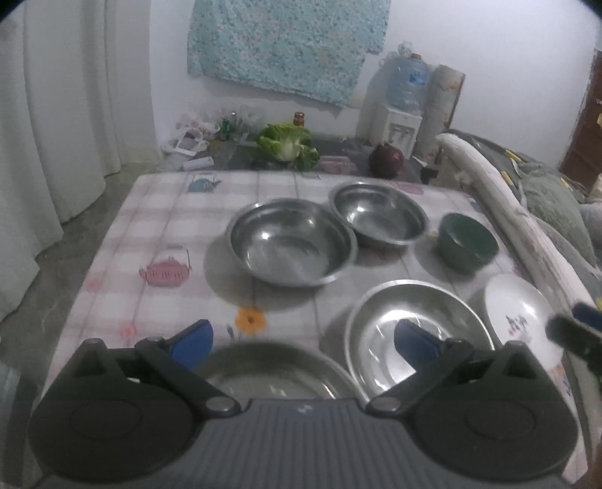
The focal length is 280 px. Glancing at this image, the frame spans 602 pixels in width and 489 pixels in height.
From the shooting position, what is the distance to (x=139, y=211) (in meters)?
0.431

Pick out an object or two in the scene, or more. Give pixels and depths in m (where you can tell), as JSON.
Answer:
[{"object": "green bowl", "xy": [468, 241]}, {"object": "white plate", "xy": [517, 314], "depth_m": 0.352}, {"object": "tabletop", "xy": [158, 233], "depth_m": 0.397}]

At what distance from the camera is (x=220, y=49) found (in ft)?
4.926

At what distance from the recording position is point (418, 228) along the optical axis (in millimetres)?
435

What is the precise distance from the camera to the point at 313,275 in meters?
0.376

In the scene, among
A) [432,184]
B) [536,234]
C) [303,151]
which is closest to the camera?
[536,234]

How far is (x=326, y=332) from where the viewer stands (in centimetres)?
31.6

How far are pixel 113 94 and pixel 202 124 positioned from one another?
69.1cm

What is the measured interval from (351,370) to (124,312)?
0.897 feet

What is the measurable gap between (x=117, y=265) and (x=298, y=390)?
0.302 meters

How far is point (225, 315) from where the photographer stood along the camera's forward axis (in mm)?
315

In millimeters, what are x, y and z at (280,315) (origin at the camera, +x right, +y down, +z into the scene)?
(-27, 70, 326)

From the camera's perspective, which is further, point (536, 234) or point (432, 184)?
point (432, 184)

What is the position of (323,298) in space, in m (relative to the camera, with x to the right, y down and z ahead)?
(0.026, 0.053, 0.352)

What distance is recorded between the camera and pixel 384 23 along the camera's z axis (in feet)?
4.633

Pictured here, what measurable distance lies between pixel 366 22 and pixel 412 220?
1866 millimetres

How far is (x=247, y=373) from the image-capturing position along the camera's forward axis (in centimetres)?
25.3

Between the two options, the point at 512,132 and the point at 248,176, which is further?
the point at 512,132
